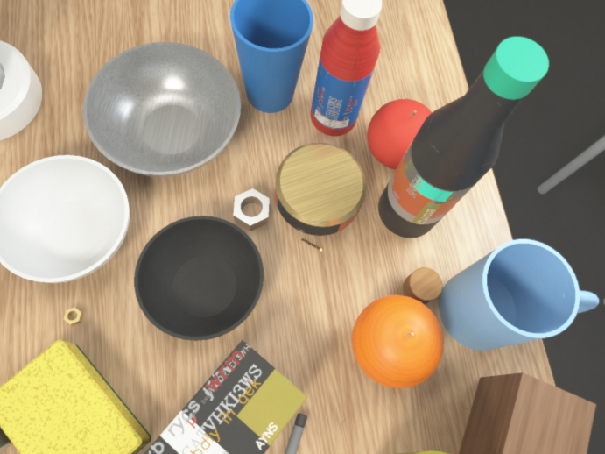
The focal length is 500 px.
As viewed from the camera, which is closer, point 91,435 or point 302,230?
point 91,435

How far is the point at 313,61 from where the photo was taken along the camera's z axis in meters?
0.542

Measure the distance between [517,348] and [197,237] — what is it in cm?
30.9

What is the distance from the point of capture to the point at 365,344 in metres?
0.391

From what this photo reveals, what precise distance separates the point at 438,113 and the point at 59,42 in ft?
1.337

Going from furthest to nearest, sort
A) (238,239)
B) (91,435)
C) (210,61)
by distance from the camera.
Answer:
1. (210,61)
2. (238,239)
3. (91,435)

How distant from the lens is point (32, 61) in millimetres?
514

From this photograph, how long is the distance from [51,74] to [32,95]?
4.5cm

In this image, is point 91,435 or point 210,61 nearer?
point 91,435

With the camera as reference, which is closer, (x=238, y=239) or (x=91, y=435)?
(x=91, y=435)

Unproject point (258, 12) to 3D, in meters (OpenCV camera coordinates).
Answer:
(-0.040, -0.195, 0.454)

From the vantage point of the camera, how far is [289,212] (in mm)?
448

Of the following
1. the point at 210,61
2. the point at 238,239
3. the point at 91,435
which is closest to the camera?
the point at 91,435

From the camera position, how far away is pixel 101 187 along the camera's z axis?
0.457m

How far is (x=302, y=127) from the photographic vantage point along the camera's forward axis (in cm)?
51.4

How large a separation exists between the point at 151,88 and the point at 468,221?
34.4cm

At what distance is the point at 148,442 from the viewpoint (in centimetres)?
40.1

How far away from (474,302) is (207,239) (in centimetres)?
23.3

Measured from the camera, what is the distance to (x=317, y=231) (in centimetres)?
46.1

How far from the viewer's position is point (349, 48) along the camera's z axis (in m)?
0.396

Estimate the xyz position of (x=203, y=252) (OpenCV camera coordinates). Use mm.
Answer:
(-90, 24, 455)

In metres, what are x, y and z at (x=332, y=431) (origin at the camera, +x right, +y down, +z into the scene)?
(0.025, 0.173, 0.419)

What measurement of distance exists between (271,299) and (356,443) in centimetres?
14.2
